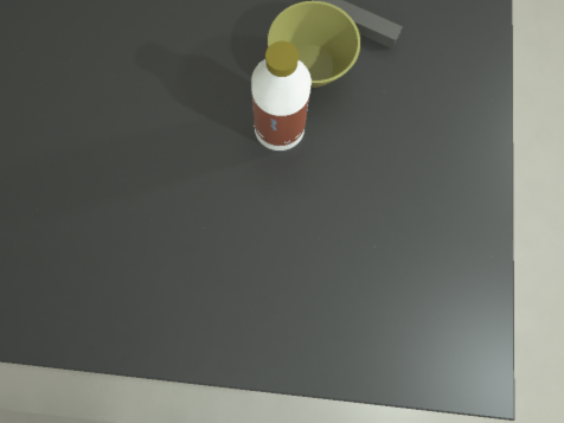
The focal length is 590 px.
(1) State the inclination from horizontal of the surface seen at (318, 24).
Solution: about 68 deg
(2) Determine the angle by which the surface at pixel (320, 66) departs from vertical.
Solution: about 90 deg
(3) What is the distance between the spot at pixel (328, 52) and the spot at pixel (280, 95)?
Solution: about 7 inches
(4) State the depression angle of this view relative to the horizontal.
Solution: about 75 deg
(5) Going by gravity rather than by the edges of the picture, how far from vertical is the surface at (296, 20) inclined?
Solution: about 21 deg
